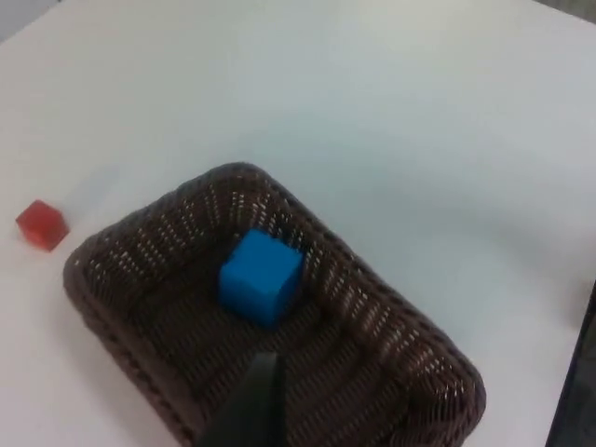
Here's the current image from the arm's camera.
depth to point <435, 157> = 0.620 metres
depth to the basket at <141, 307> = 0.483 metres
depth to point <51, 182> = 0.567 metres
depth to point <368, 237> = 0.553 metres
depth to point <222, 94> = 0.655 metres
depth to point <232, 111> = 0.640 metres
